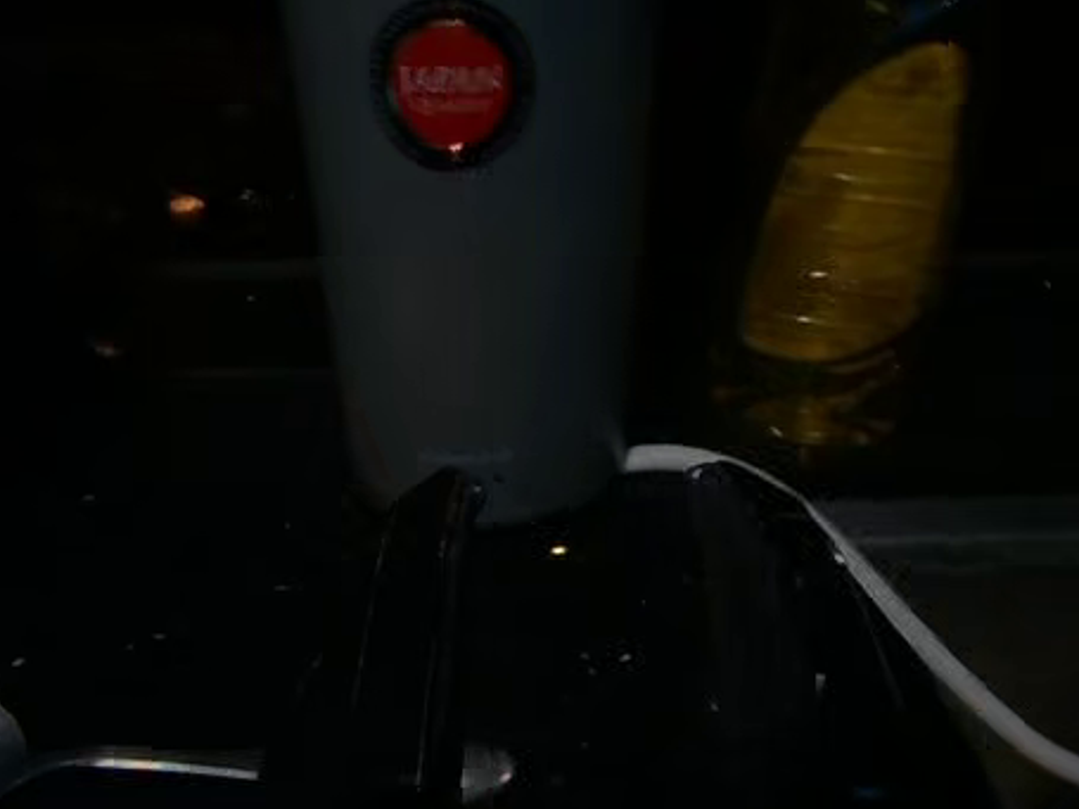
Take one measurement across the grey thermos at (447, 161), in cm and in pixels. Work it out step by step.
Physical span ~ 10.3 cm
Opposite edges: (309, 161), (641, 161)
Span in the image = 641 - 309 = 332 px
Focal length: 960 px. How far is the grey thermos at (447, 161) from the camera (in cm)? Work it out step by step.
Distance = focal length * physical span / span in the image = 960 * 10.3 / 332 = 29.8 cm
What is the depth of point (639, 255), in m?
0.33
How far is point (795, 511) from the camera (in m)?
0.09
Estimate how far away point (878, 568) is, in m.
0.38
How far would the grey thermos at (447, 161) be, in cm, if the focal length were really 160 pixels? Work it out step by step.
Distance = focal length * physical span / span in the image = 160 * 10.3 / 332 = 5.0 cm
